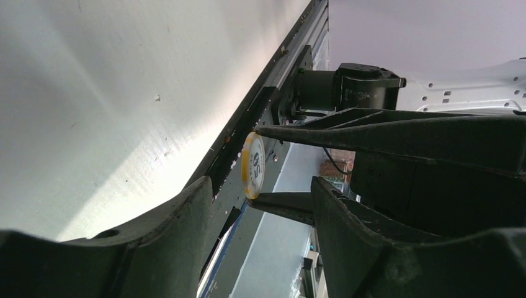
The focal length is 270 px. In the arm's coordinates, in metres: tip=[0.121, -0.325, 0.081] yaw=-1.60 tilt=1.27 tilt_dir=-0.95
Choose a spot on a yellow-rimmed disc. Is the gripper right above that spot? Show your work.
Yellow-rimmed disc: pixel (252, 154)
Where the gripper would land: (261, 181)
Error right in the image ≈ 0.001 m
Error up in the image ≈ 0.015 m
Image right, in the arm's axes = (cos(yaw), sin(yaw)) = (cos(-1.60), sin(-1.60)) = (-0.029, -1.000)
Image up, in the arm's axes = (-sin(yaw), cos(yaw)) = (1.000, -0.029)
Move = error right × image right + error up × image up = 0.001 × (-0.029, -1.000) + 0.015 × (1.000, -0.029) = (0.015, -0.001) m
Goal = tip + move = (0.121, -0.325) + (0.015, -0.001) = (0.136, -0.326) m
Length of the move = √(0.015² + (-0.001)²) = 0.015 m
Lined up (within 0.02 m)? 0.015 < 0.02, so yes
